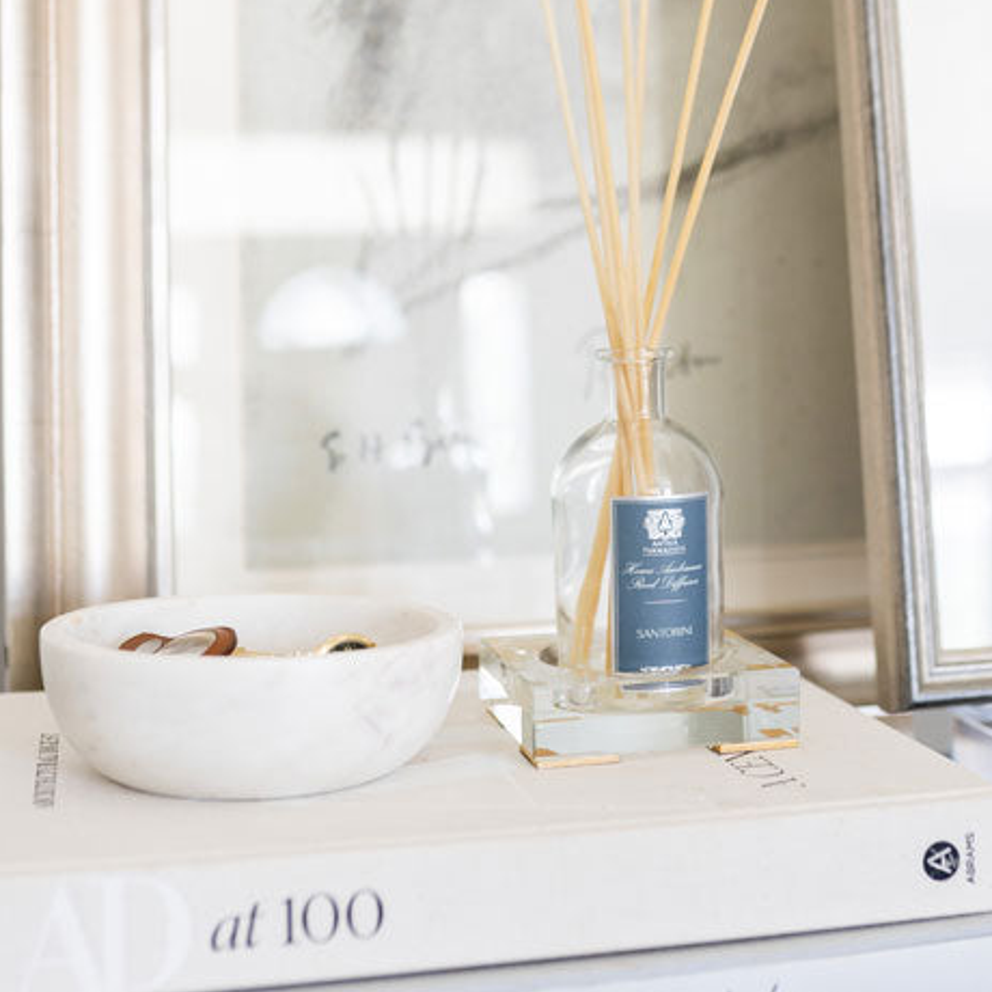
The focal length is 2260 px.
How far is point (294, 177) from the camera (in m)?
0.892
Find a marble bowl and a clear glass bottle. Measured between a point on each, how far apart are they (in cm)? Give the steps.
Marble bowl: at (251, 689), depth: about 65.8 cm
Clear glass bottle: at (637, 540), depth: about 74.0 cm
Gap in the image plane: about 11.8 cm
Depth gap = 74.0 - 65.8 = 8.2 cm
Straight-line distance = sqrt(gap in the image plane^2 + depth gap^2) = sqrt(11.8^2 + 8.2^2) = 14.4 cm
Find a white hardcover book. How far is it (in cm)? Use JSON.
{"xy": [458, 861], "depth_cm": 63.2}
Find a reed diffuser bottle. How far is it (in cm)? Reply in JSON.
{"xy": [639, 451], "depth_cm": 76.7}
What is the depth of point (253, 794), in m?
0.667
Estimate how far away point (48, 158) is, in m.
0.870
